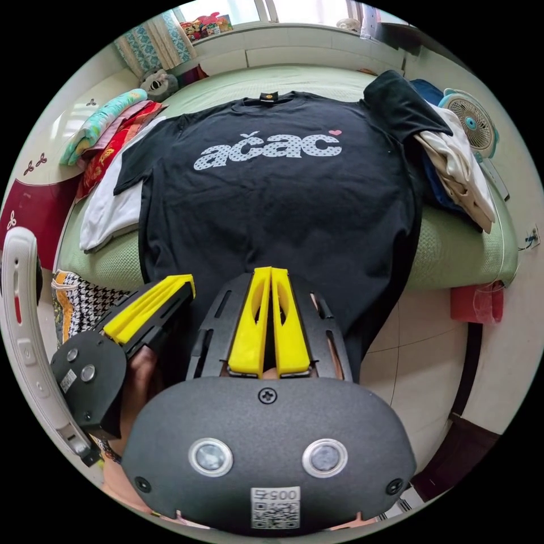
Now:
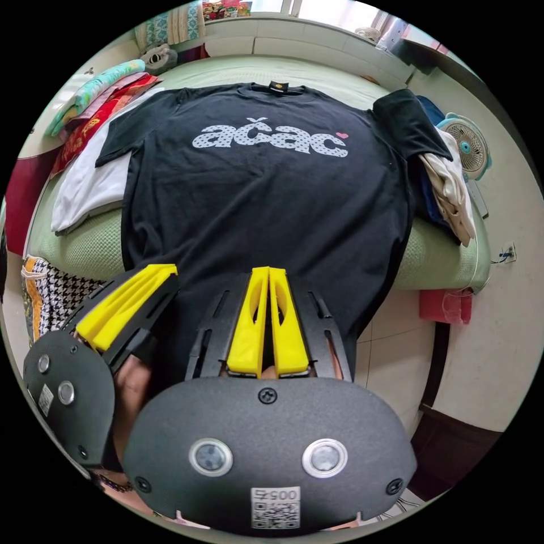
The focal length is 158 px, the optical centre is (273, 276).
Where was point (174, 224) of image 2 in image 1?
[181, 240]
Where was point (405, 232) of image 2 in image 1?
[413, 223]
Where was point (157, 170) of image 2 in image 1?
[166, 194]
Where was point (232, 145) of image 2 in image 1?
[227, 163]
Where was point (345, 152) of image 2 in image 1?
[338, 149]
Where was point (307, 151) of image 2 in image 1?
[299, 155]
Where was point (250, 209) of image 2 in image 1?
[244, 220]
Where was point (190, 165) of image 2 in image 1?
[193, 187]
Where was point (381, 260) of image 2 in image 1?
[384, 257]
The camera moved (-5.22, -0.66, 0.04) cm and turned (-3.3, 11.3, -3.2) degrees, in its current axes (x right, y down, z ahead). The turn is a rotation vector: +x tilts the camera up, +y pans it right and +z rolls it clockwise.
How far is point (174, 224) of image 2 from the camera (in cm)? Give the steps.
In image 1: (181, 240)
Lens distortion: too large to triangulate
Estimated depth ≈ 21.3 cm
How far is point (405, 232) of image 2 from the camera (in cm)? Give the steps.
In image 1: (413, 223)
Lens distortion: too large to triangulate
Estimated depth ≈ 21.9 cm
